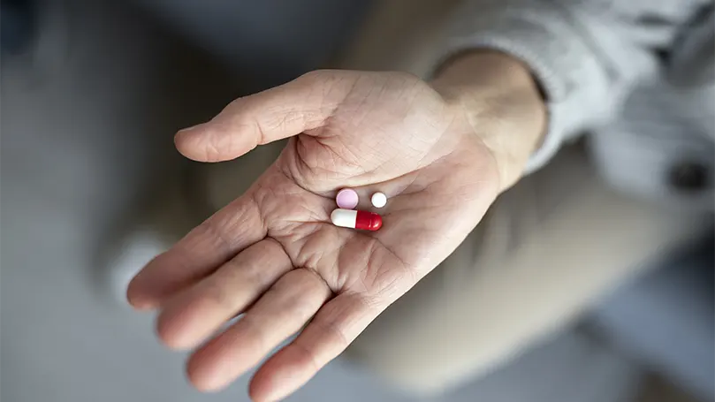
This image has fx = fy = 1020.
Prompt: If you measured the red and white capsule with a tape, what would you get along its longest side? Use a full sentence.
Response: The estimated length of the red and white capsule is 21 mm.

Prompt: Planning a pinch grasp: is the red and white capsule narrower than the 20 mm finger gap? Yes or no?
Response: yes

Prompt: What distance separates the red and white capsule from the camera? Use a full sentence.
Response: The distance between the lens and the red and white capsule is 412 mm.

